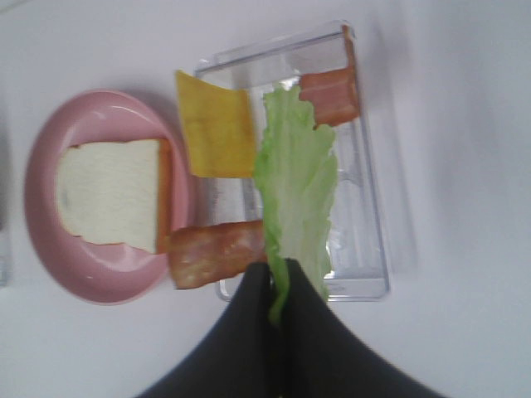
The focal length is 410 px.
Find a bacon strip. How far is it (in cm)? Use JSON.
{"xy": [205, 254], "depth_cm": 30.8}
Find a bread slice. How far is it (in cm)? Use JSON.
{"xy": [111, 184], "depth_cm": 39.3}
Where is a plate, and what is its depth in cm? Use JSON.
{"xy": [104, 274], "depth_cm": 41.6}
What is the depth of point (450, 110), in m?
0.301
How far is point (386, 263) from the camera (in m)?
0.317
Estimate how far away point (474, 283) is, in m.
0.295
